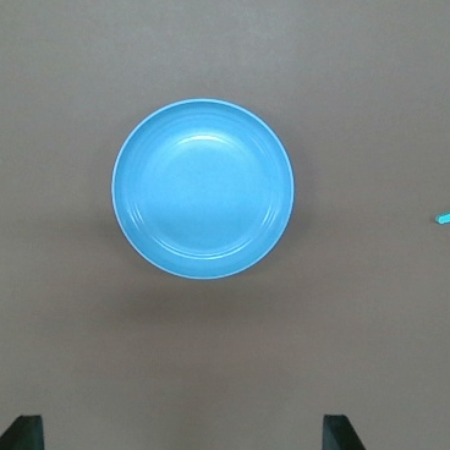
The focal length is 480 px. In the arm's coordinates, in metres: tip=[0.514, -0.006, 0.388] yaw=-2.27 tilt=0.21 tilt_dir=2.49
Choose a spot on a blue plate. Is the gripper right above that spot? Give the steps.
Blue plate: at (203, 185)
Where the gripper would land: (200, 198)
Offset right in the picture ≈ 0.004 m
Offset up in the picture ≈ 0.015 m
Picture right, in the arm's axes = (cos(yaw), sin(yaw)) = (cos(-2.27), sin(-2.27)) = (-0.644, -0.765)
Picture up, in the arm's axes = (-sin(yaw), cos(yaw)) = (0.765, -0.644)
Move = offset right × picture right + offset up × picture up = 0.004 × (-0.644, -0.765) + 0.015 × (0.765, -0.644) = (0.009, -0.013) m
New position = tip + move = (0.514, -0.006) + (0.009, -0.013) = (0.523, -0.019) m
Distance to move = √(0.009² + (-0.013)²) = 0.016 m
Lined up (within 0.02 m)? 0.016 < 0.02, so yes
